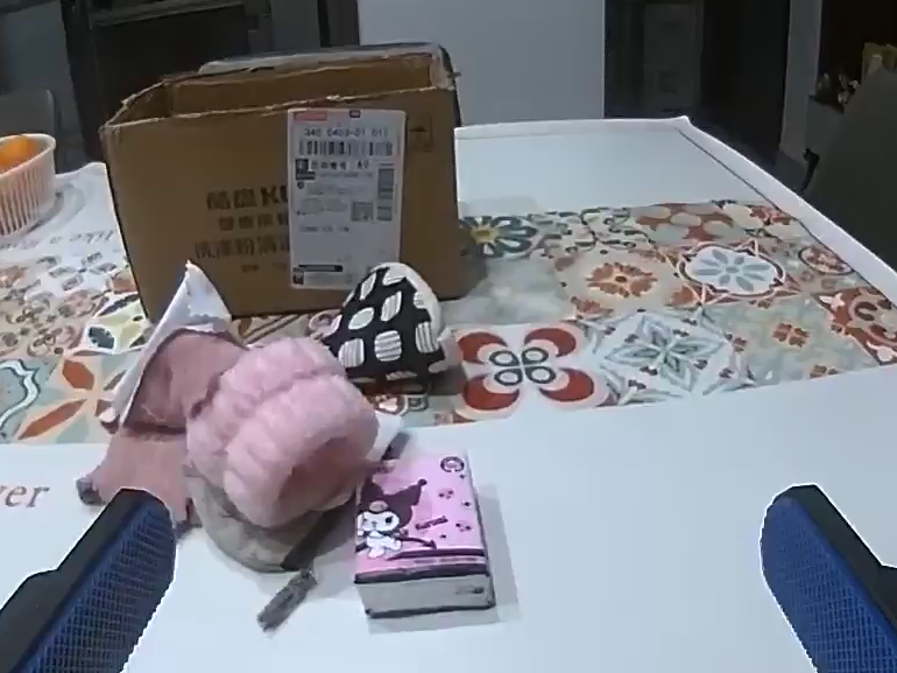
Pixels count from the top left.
Using depth, how far is the brown cardboard box located at x=199, y=145 from the pink tissue pack located at x=419, y=555? Tell me briefly.
About 29.3 cm, straight-line.

Across, is the pink tissue pack located at x=419, y=555 bigger than 3.1 cm? (yes/no)
yes

Find which of the brown cardboard box located at x=199, y=145 and the pink tissue pack located at x=419, y=555 lies farther from the camera. Tell me briefly.
The brown cardboard box, I'd say.

